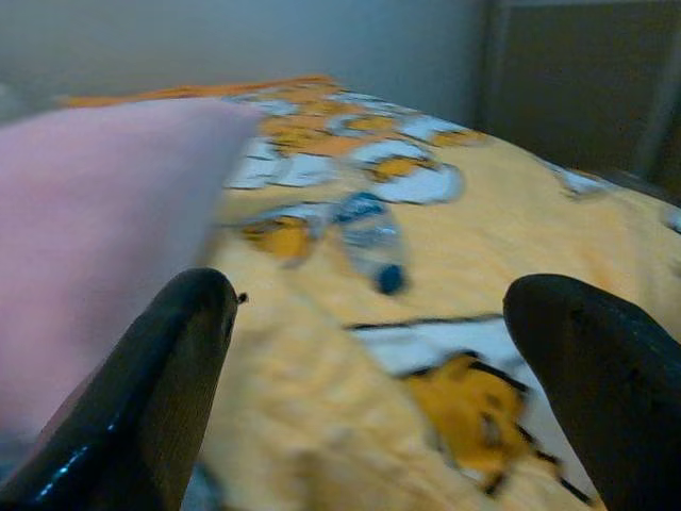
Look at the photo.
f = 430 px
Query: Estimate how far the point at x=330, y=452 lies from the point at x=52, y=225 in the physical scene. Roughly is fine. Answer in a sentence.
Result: Between the point at x=52, y=225 and the point at x=330, y=452, the distance is 21 centimetres.
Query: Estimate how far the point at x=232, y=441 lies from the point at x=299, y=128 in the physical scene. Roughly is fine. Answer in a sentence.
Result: A straight line from the point at x=299, y=128 to the point at x=232, y=441 would be 70 centimetres long.
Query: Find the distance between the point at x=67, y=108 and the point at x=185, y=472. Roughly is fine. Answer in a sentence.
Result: Measured point to point, the point at x=67, y=108 and the point at x=185, y=472 are 139 centimetres apart.
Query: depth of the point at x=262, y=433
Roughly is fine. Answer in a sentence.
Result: The estimated depth of the point at x=262, y=433 from the camera is 28 centimetres.
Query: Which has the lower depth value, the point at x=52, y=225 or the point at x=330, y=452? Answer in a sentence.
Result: Of the point at x=52, y=225 and the point at x=330, y=452, the one in front from the camera's view is the point at x=52, y=225.
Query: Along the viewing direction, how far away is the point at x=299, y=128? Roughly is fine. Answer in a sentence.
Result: The point at x=299, y=128 lies at roughly 88 centimetres from the camera.
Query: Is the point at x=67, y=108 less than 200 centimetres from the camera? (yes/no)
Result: Yes.
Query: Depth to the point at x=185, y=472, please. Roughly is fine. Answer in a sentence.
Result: The z-distance from the camera to the point at x=185, y=472 is 7 centimetres.
